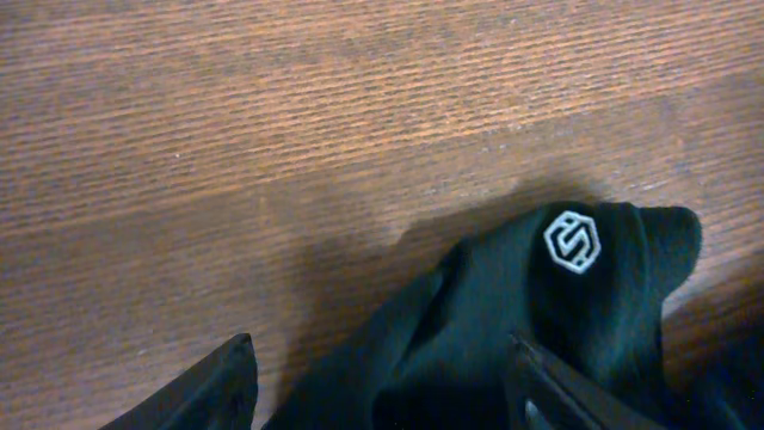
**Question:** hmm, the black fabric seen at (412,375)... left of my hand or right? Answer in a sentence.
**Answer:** That's right.

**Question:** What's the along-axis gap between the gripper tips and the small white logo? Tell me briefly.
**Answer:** About 3.5 cm.

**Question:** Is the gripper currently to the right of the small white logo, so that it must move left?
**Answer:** nope

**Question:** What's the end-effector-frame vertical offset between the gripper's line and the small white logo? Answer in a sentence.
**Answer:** That's 1.2 cm up, gripper frame.

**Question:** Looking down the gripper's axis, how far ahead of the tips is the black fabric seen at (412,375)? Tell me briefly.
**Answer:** Something like 1.5 cm.

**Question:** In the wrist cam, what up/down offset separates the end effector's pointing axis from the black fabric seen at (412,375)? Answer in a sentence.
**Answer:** The black fabric seen at (412,375) is 2.4 cm down.

